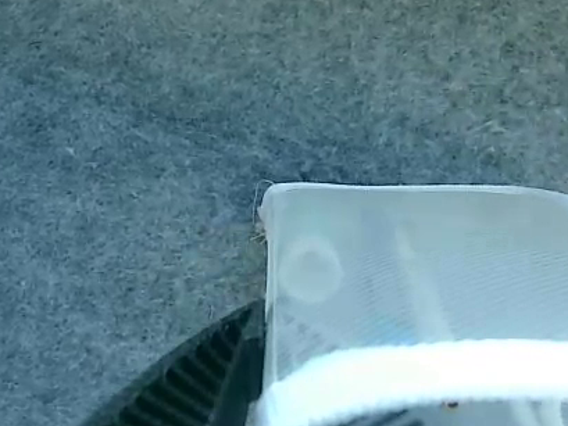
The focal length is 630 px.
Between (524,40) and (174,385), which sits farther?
(524,40)

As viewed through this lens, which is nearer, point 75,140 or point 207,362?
point 207,362

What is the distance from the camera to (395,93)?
30.1cm

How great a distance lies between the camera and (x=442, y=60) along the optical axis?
12.05 inches

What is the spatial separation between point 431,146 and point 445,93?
2.8 cm

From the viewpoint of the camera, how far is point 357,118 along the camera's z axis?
298mm

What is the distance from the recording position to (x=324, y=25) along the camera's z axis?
0.311 metres

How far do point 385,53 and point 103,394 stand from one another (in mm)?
204

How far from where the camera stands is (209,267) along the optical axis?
27.9 centimetres

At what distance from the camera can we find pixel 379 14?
313mm

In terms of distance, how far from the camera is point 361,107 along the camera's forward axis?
11.79 inches

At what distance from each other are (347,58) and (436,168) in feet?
0.226

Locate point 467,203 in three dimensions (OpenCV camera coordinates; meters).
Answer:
(0.082, -0.004, 0.281)

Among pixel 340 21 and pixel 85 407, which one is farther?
pixel 340 21

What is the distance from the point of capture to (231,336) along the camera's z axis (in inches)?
5.08

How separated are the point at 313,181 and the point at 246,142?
0.037m

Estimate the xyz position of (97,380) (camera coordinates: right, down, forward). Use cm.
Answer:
(-7.9, 7.2, 26.6)

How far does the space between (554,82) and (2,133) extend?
263 millimetres

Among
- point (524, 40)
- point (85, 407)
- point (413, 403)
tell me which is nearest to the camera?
point (413, 403)

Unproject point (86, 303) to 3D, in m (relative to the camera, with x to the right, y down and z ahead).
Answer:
(-0.086, 0.040, 0.275)

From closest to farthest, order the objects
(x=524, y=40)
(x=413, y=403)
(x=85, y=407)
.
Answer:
(x=413, y=403), (x=85, y=407), (x=524, y=40)

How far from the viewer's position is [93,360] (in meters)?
0.268

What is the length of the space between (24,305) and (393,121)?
0.613 ft
